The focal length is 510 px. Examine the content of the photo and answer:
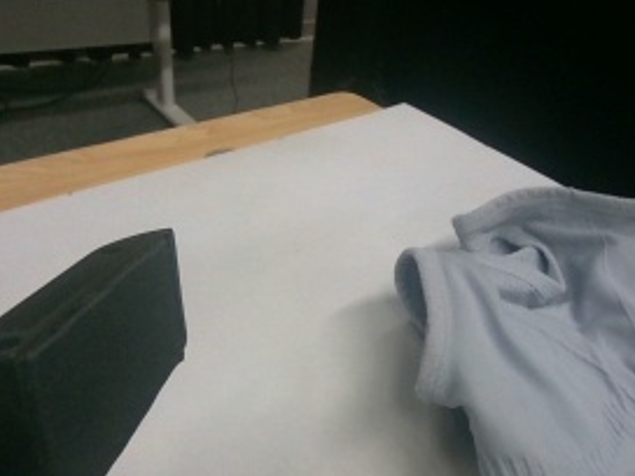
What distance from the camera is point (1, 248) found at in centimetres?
35.6

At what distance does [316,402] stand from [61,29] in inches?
67.07

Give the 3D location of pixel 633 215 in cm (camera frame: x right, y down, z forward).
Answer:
(22.8, -1.6, 33.8)

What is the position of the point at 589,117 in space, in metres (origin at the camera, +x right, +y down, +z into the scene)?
(0.502, -0.222, 0.877)

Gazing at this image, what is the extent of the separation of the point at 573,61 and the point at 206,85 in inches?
62.65

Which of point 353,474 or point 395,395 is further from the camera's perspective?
point 395,395

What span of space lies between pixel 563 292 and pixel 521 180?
207 mm

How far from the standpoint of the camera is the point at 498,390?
0.239 meters

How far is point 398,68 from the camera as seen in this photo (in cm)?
132.6

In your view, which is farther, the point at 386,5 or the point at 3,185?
the point at 386,5

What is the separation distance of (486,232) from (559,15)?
2.388 feet

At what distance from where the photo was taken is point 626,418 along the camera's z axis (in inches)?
10.61

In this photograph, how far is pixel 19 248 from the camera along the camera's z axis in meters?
0.358

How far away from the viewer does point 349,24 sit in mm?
1434

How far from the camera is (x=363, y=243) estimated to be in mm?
399

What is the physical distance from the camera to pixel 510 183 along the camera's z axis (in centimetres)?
50.5

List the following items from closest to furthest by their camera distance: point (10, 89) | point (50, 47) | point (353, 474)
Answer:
point (353, 474) → point (50, 47) → point (10, 89)

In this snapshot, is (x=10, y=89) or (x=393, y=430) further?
(x=10, y=89)

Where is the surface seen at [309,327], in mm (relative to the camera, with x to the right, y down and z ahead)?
(-4, 57, 325)

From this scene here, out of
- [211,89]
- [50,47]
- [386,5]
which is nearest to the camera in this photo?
[386,5]

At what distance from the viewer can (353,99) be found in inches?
26.62

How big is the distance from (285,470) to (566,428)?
0.460ft

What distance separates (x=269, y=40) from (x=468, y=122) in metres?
1.711
